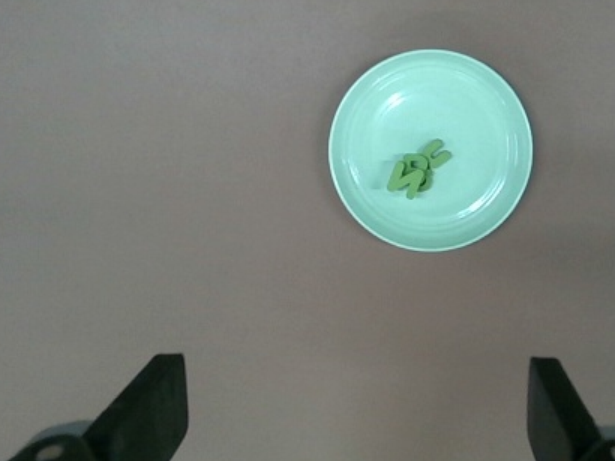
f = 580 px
The forward offset of the pale green plate seen at 477,119 from the gripper's fingertips along the tool axis is 17.0 in.
In the plane at right angles to the fingers, the tool must move to align with the pale green plate seen at 477,119 by 3.7 in to the right and 3.0 in up.
